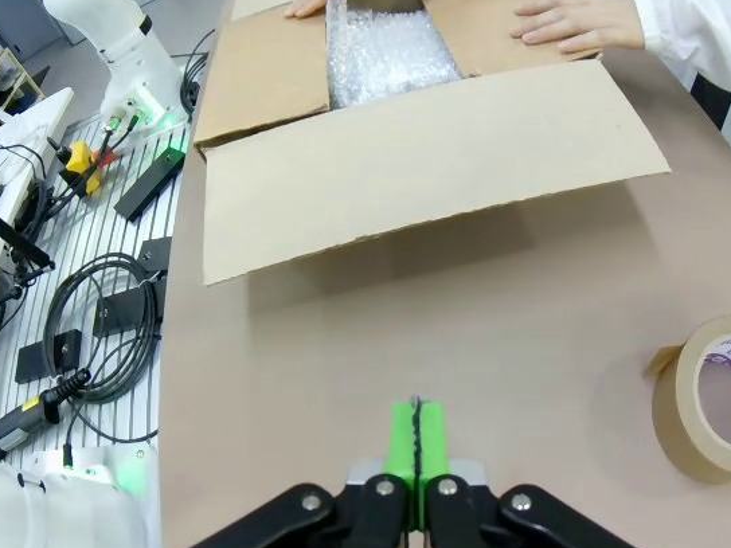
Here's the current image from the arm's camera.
depth of the spot at column 707, row 327 - 25.3 centimetres
the spot at column 470, row 293/the spot at column 316, row 31 closer to camera - the spot at column 470, row 293
depth order the spot at column 391, row 110 vs the spot at column 233, row 324 - farther - the spot at column 233, row 324
